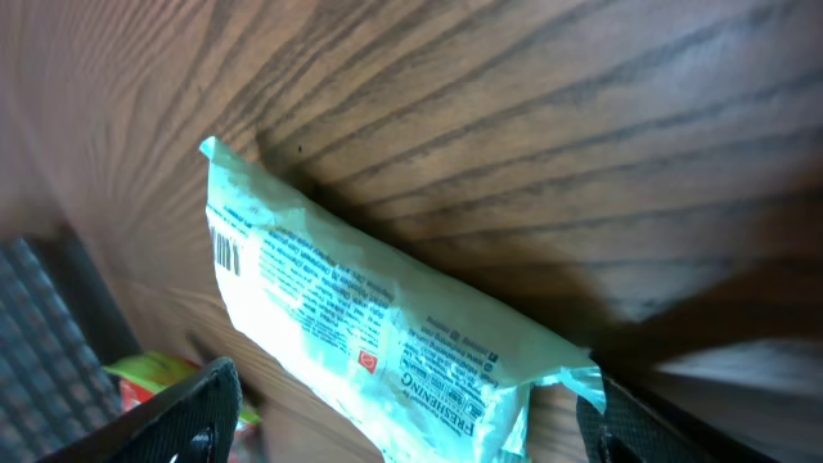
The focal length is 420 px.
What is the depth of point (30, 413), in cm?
46.9
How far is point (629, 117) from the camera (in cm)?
7.1
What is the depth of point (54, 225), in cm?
58.6
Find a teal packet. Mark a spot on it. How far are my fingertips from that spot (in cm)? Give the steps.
Where the fingertips would meet: pixel (406, 383), depth ≈ 9.5 cm
Teal packet: pixel (421, 358), depth ≈ 9.4 cm
Ahead = object depth - fingertip depth = 9.4 - 9.5 = -0.1 cm
Right of the fingertips ≈ 0.3 cm
Down from the fingertips ≈ -0.6 cm
Straight-line distance = √(ahead² + right² + down²) = √((-0.1)² + 0.3² + (-0.6)²) = 0.7 cm
